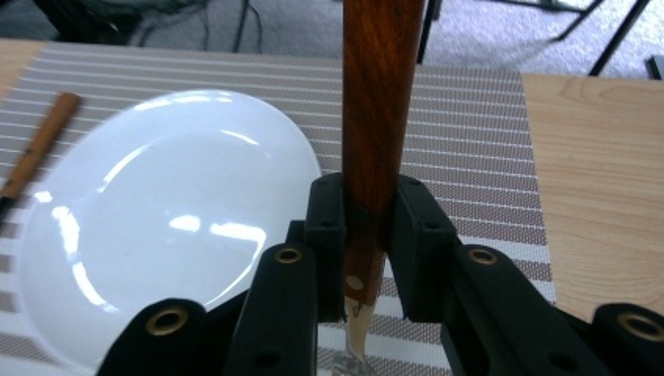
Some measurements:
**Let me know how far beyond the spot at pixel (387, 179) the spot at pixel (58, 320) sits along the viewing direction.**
It's 11.0 cm deeper.

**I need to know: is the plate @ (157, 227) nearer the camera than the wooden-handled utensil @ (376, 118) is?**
no

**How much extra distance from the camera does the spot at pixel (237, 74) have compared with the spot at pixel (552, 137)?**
The gap is 4.9 cm.

